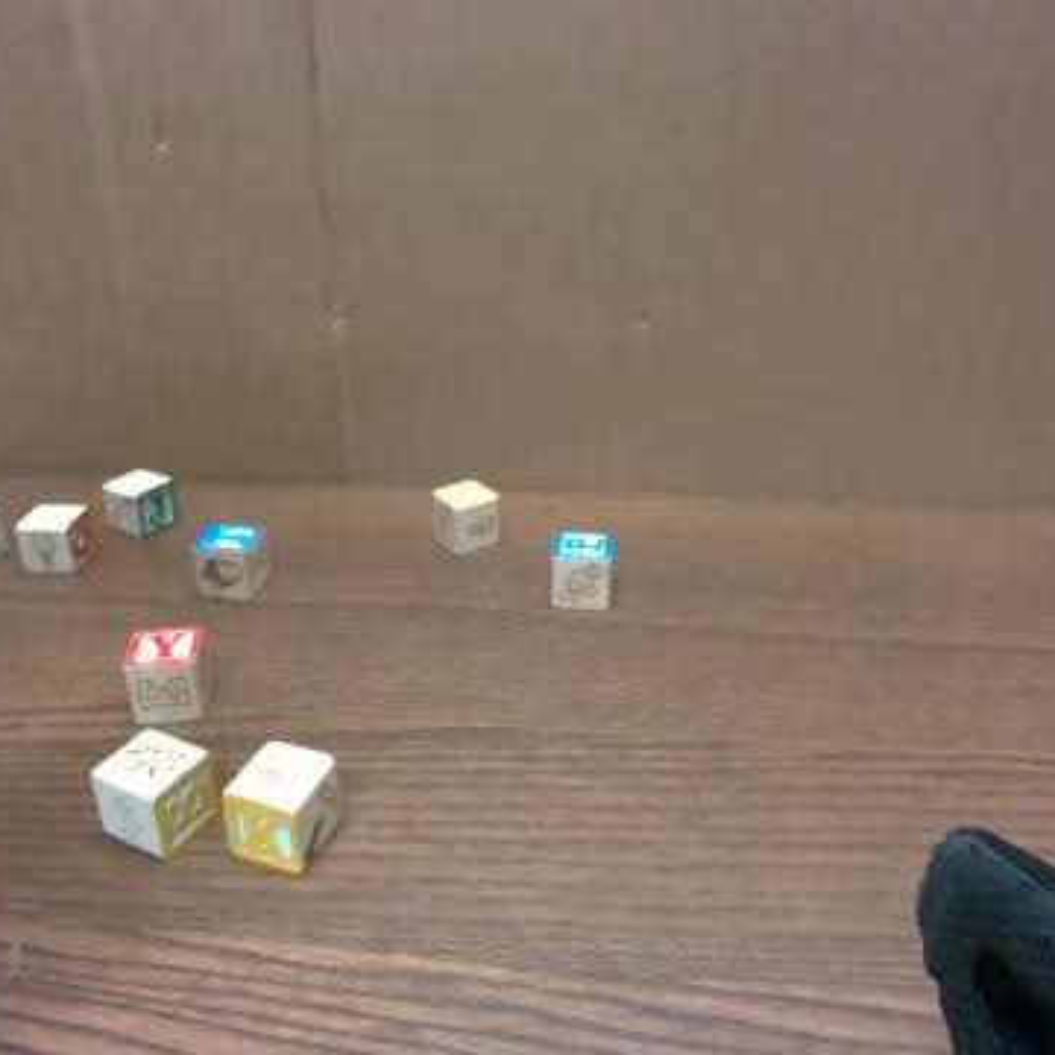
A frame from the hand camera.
1. To get the cream cube at pixel (156, 780) more centred, should the arm rotate the camera a bit left?
(a) yes
(b) no
(a) yes
2. To centre the cream cube at pixel (156, 780) in view, should the wrist camera pan left or right?
(a) right
(b) left
(b) left
3. From which side should air be blown at the yellowish cube at pixel (285, 789) to move it away from the photo's middle, left or right?
(a) left
(b) right
(b) right
